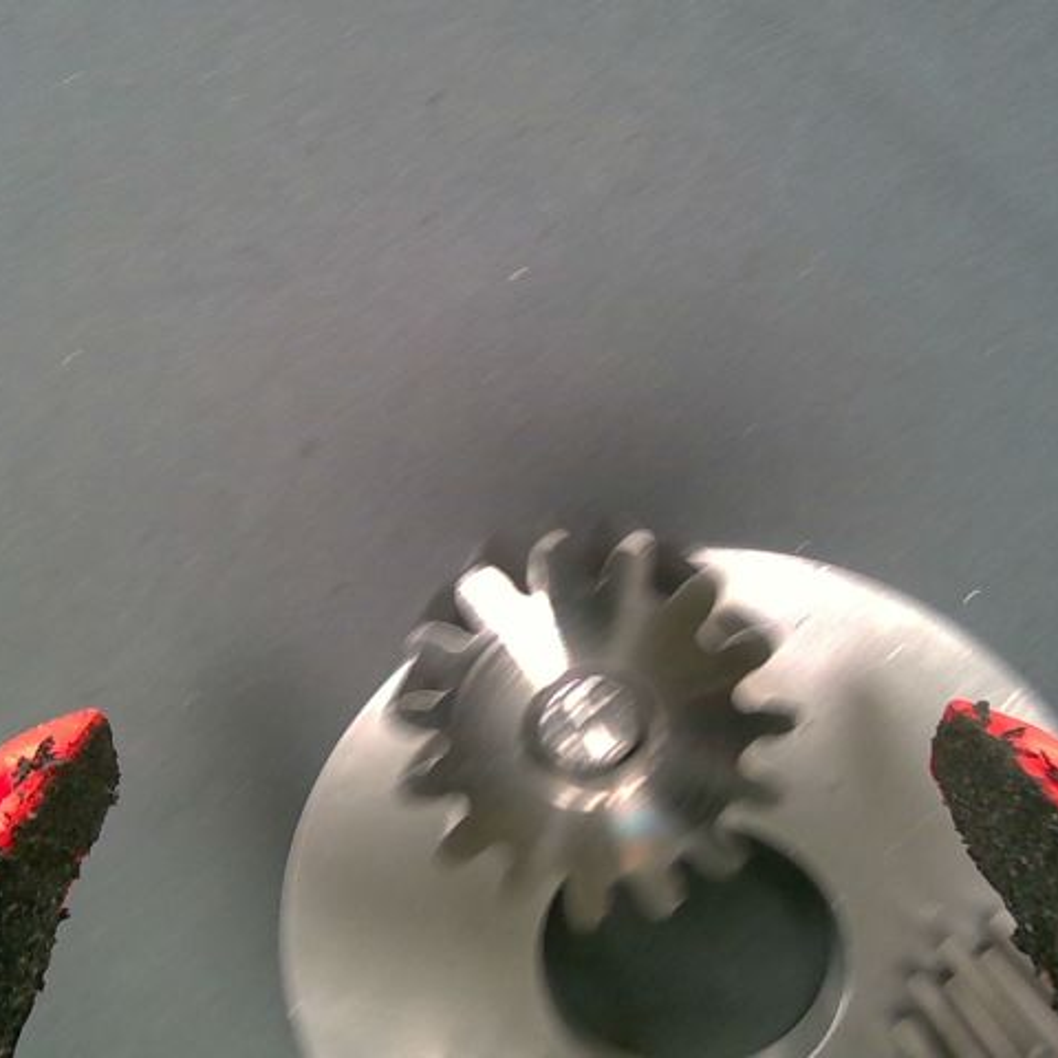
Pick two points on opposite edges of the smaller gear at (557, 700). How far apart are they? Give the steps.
Physical size ≈ 4.6 cm
Edges: (418, 628), (748, 801)
Apparent size = √((748 - 418)² + (801 - 628)²) = 373 px
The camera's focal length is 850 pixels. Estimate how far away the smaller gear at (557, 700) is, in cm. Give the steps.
Distance from the camera = focal length × physical size / apparent size = 850 × 4.6 / 373 = 10.5 cm
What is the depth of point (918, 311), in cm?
12.9
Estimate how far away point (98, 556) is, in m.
0.144
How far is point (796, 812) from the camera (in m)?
0.135
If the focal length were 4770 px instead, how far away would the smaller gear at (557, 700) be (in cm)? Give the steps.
Distance from the camera = focal length × physical size / apparent size = 4770 × 4.6 / 373 = 58.8 cm
